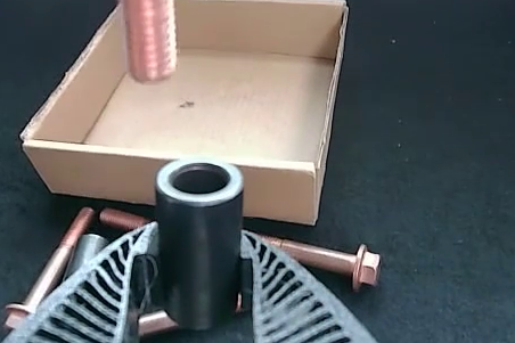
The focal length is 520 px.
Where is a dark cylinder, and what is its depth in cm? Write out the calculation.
Pixel: (189, 302)
Endpoints: (199, 158), (199, 329)
Apparent size = 329 - 158 = 171 px
Physical size ≈ 4.1 cm
Depth = focal length * physical size / apparent size = 520 * 4.1 / 171 = 12.5 cm
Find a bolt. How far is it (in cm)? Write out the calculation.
Pixel: (81, 222)
Endpoints: (6, 327), (92, 216)
Apparent size = sqrt((92 - 6)^2 + (327 - 216)^2) = 140 px
Physical size ≈ 6.7 cm
Depth = focal length * physical size / apparent size = 520 * 6.7 / 140 = 24.9 cm
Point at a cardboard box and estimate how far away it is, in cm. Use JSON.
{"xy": [247, 99], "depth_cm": 34.2}
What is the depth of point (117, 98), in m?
0.357
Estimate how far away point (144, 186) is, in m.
0.273
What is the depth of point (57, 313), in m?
0.096
